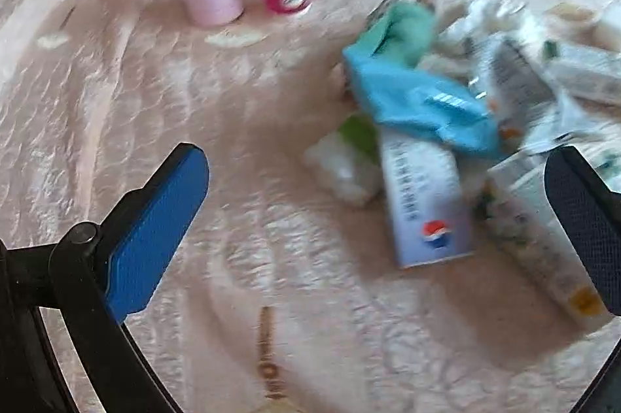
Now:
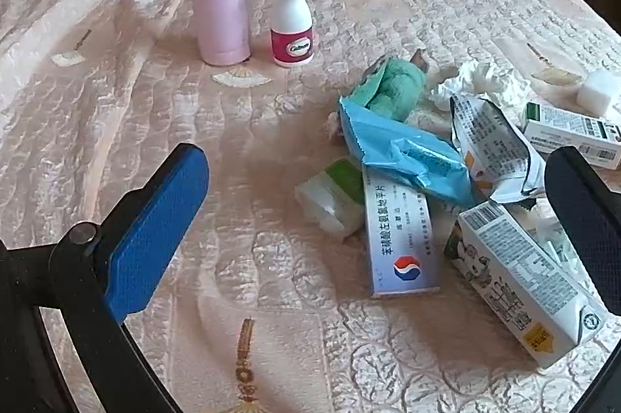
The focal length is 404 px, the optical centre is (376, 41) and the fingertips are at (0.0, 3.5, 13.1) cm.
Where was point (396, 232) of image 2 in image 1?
[422, 194]
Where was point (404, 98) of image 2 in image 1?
[414, 43]
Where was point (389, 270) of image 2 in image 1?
[416, 238]
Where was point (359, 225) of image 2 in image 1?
[378, 189]
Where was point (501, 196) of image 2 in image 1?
[533, 145]
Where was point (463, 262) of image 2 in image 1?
[496, 222]
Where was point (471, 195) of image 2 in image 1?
[500, 146]
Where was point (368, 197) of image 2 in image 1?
[385, 156]
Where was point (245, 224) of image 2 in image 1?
[252, 198]
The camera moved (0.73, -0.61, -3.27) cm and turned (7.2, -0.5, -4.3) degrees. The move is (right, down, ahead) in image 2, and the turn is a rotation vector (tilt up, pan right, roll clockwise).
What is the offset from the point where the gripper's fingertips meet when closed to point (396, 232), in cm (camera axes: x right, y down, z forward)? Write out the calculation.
Match in image 1: (422, 194)
Lens distortion: too large to triangulate
Depth by eye ≈ 24.9 cm
Right of the camera ≈ 1.4 cm
Down from the camera ≈ 12.9 cm
From the fingertips = (right, down, depth) − fingertips = (1.4, 12.9, 24.9) − (0.0, 3.5, 13.1) = (1.4, 9.4, 11.8) cm
Would closing now pinch that exact spot? no
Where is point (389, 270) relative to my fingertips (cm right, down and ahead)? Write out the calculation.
Match in image 1: (416, 238)
Lens distortion: too large to triangulate
Depth by eye ≈ 22.7 cm
Right of the camera ≈ 0.8 cm
Down from the camera ≈ 14.6 cm
From the fingertips = (right, down, depth) − fingertips = (0.8, 14.6, 22.7) − (0.0, 3.5, 13.1) = (0.8, 11.1, 9.6) cm
Would closing now pinch that exact spot? no
